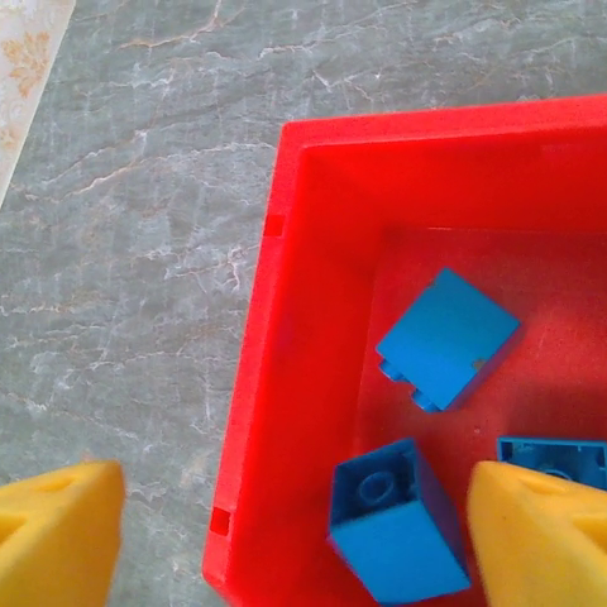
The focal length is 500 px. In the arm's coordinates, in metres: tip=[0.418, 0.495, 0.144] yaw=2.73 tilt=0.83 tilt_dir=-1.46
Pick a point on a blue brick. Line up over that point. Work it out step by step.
Blue brick: pixel (583, 462)
Where the gripper would land: (420, 457)
Gap right in the image ~ 0.048 m
Gap up in the image ~ -0.001 m
Image right, in the arm's axes = (cos(yaw), sin(yaw)) = (cos(2.73), sin(2.73)) = (-0.916, 0.400)
Image up, in the arm's axes = (-sin(yaw), cos(yaw)) = (-0.400, -0.916)
Move = gap right * image right + gap up * image up = 0.048 * (-0.916, 0.400) + (-0.001) * (-0.400, -0.916) = (-0.044, 0.020) m
Goal = tip + move = (0.418, 0.495) + (-0.044, 0.020) = (0.374, 0.515) m
Distance to move = sqrt((-0.044)**2 + 0.020**2) = 0.048 m
Lined up before the move (within 0.02 m)? 0.048 >= 0.02, so no
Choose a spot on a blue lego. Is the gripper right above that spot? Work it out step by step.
Blue lego: pixel (395, 530)
Where the gripper would land: (420, 457)
Gap right in the image ~ -0.008 m
Gap up in the image ~ -0.022 m
Image right, in the arm's axes = (cos(yaw), sin(yaw)) = (cos(2.73), sin(2.73)) = (-0.916, 0.400)
Image up, in the arm's axes = (-sin(yaw), cos(yaw)) = (-0.400, -0.916)
Move = gap right * image right + gap up * image up = -0.008 * (-0.916, 0.400) + (-0.022) * (-0.400, -0.916) = (0.016, 0.017) m
Goal = tip + move = (0.418, 0.495) + (0.016, 0.017) = (0.434, 0.512) m
Distance to move = sqrt(0.016**2 + 0.017**2) = 0.023 m
Lined up (within 0.02 m)? 0.023 >= 0.02, so no
